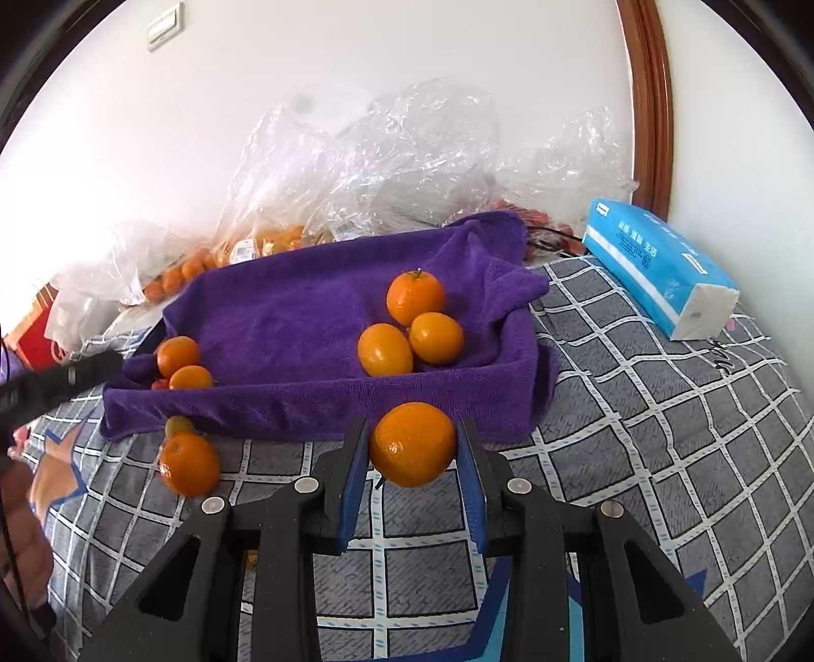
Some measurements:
Q: Counting items across the picture from one side, which side, right or left, should you count from for the large orange at pixel 413,444 to be counted after the blue tissue pack?
A: right
Q: Which piece, right or left, would the blue tissue pack land in if the picture were sliced top to bottom at a point between the blue tissue pack and the large orange at pixel 413,444?
A: right
Q: Pulled directly away from the camera, would the large orange at pixel 413,444 lead the way ahead of the blue tissue pack?
A: no
Q: With equal real widths, which would appear narrower in the image: the large orange at pixel 413,444 or the blue tissue pack?
A: the blue tissue pack
Q: Within the frame, could more equal-width items be lined up side by side to the right of the purple towel at pixel 278,325 than to its left?
A: yes
